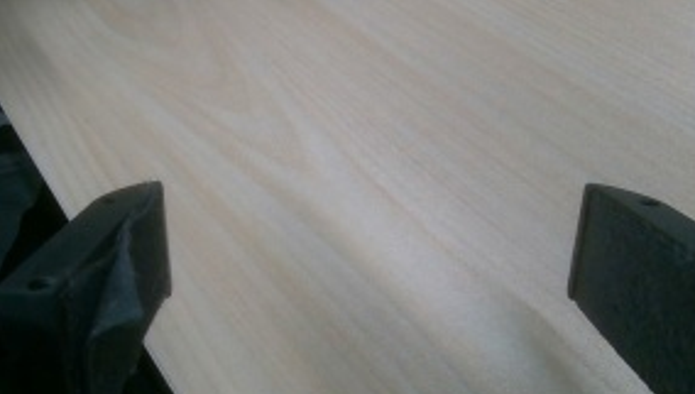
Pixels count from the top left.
The spot at (507, 267) is at a depth of 13.0 centimeters.
The distance from the spot at (468, 20) to the spot at (64, 77) is 14.5 centimeters.
The range from the camera to the spot at (64, 77) is 18.8 centimeters.
Seen from the camera, the spot at (397, 238) lies at a depth of 13.8 centimeters.
Relative to the camera, the spot at (468, 20) sits at a depth of 17.2 centimeters.
From where the picture was taken, the spot at (84, 280) is about 6.5 centimeters away.
The distance between the camera and the spot at (688, 148) comes out to 13.9 centimeters.
